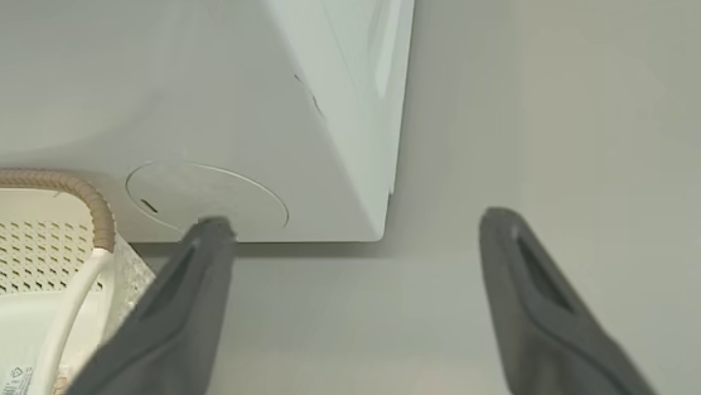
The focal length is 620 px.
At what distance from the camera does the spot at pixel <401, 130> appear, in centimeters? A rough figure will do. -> 50 centimetres
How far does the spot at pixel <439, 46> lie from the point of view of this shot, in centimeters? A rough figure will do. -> 53 centimetres
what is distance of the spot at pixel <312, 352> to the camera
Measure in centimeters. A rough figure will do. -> 43 centimetres
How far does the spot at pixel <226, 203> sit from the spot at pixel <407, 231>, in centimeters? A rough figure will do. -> 13 centimetres
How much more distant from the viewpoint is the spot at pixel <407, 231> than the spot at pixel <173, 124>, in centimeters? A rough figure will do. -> 12 centimetres
